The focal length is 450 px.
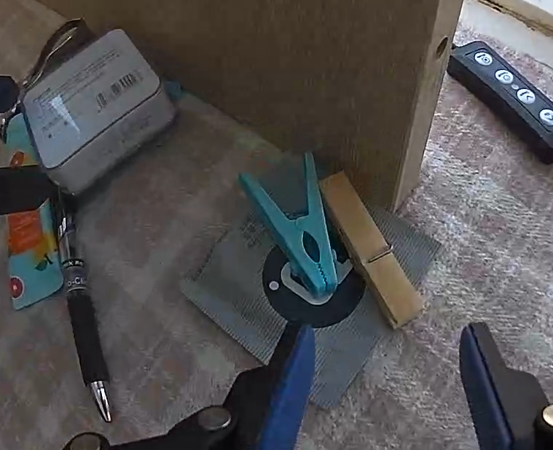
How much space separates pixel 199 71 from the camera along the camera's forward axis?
19.3cm

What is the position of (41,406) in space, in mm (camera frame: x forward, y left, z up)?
(176, 113, -81)

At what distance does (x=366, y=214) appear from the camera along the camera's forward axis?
0.516 ft

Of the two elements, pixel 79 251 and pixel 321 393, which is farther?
pixel 79 251

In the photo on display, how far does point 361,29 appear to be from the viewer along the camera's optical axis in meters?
0.111

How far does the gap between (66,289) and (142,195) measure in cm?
5.5

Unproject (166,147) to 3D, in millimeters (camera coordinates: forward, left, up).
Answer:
(207, 53, 36)

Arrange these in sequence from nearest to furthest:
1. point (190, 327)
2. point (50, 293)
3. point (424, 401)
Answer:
point (424, 401), point (190, 327), point (50, 293)

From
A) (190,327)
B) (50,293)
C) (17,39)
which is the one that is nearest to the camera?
(190,327)

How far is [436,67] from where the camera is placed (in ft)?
0.372

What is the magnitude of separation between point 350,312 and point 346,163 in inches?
2.14

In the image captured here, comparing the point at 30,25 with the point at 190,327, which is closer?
the point at 190,327

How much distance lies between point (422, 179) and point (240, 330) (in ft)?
0.303

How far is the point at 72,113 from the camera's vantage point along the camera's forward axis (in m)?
0.185

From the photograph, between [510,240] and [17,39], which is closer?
[510,240]

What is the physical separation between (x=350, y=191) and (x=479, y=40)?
107 millimetres

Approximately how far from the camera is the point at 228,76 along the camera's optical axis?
0.179 meters

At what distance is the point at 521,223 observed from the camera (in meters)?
0.154

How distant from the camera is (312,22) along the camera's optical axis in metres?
0.122

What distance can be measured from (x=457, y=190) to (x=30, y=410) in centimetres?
21.6

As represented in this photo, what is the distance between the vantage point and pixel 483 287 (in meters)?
0.150

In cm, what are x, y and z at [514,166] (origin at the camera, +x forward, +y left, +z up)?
(16.1, -9.5, 2.4)
